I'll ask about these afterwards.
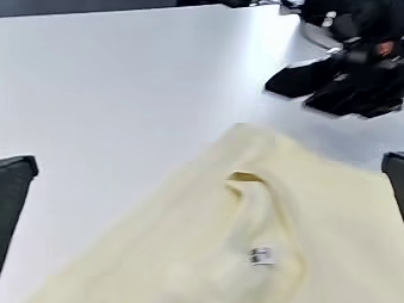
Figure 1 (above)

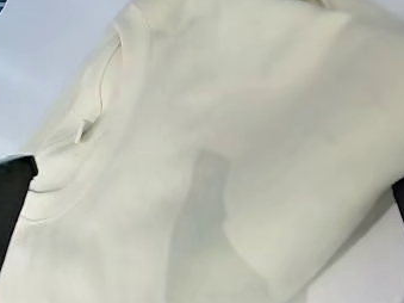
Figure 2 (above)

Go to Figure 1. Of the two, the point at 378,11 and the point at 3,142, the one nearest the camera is the point at 3,142.
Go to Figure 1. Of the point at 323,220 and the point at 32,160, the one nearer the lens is the point at 32,160.
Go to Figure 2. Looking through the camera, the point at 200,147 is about 0.159 meters away.
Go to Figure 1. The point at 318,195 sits 0.320 meters from the camera.
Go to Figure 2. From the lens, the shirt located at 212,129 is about 0.156 meters away.
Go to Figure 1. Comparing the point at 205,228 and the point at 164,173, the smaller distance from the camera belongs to the point at 205,228.
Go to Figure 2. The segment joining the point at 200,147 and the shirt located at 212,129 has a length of 0.010 meters.
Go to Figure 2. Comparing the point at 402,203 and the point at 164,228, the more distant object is the point at 164,228.
